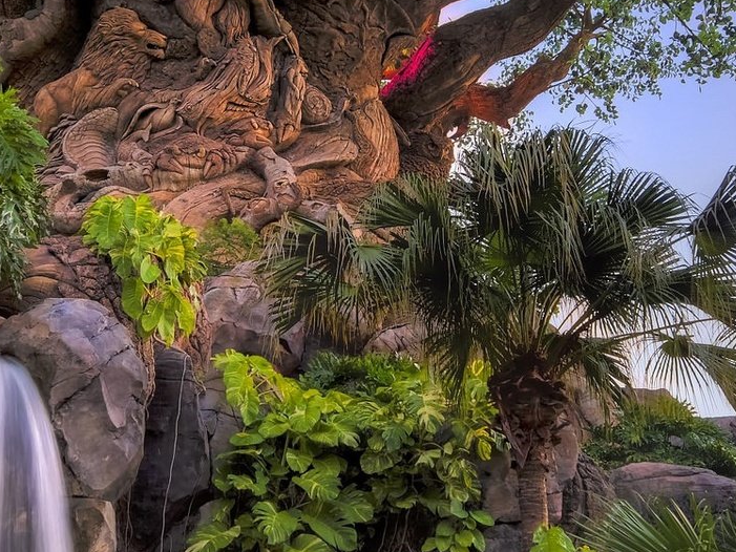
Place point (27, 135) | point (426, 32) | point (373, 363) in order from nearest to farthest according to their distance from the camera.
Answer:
point (27, 135)
point (373, 363)
point (426, 32)

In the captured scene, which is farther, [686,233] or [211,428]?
[211,428]

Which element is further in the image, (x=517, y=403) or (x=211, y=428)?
(x=211, y=428)

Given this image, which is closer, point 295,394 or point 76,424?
point 76,424

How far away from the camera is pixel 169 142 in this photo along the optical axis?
483 inches

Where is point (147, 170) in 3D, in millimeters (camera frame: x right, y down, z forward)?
(-2432, -1205, 11852)

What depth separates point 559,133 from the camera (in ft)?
25.2

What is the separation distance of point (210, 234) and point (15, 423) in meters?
4.60

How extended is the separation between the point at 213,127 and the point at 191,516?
541 cm

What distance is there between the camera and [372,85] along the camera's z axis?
15.0 m

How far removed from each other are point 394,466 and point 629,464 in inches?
194

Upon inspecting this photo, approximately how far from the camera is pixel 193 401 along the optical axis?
29.9 ft

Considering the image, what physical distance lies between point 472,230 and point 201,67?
20.6 feet

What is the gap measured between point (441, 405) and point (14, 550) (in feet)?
11.3

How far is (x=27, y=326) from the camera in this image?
779cm

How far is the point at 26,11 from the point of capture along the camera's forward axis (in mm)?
13511

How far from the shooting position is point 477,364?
327 inches

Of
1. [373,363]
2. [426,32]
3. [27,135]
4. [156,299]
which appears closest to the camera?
[27,135]

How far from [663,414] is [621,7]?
29.6ft

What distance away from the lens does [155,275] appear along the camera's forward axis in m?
8.90

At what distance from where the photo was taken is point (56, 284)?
8965 mm

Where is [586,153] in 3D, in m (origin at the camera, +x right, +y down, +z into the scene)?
(1.65, -0.92, 7.69)

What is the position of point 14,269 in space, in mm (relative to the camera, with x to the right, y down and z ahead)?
(-2284, -69, 7077)
